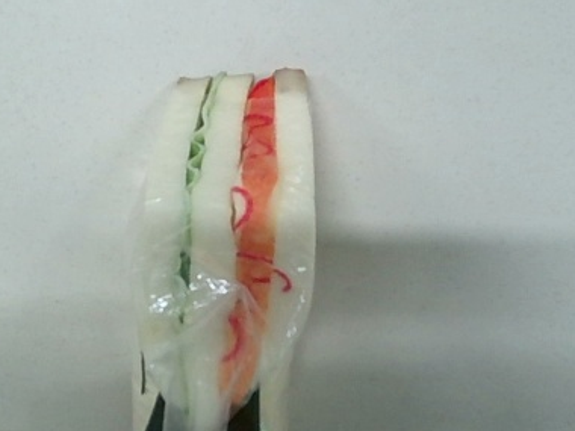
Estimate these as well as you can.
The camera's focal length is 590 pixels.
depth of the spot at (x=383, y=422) 0.233 m.
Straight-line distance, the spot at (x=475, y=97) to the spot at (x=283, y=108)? 0.074 m.
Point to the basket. The camera can't see the basket from here.
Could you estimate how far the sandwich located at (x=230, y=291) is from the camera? 0.142 m.
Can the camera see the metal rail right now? No.
